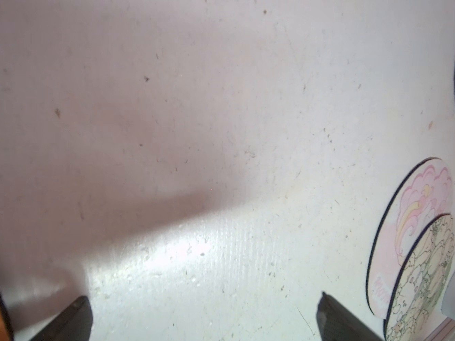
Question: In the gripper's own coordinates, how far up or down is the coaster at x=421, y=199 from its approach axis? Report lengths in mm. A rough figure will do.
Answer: down: 41

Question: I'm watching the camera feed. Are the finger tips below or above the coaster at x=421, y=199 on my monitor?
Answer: below

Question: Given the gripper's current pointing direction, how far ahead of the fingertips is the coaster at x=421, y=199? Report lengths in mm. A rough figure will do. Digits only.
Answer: 150

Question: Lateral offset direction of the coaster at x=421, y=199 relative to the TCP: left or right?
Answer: right

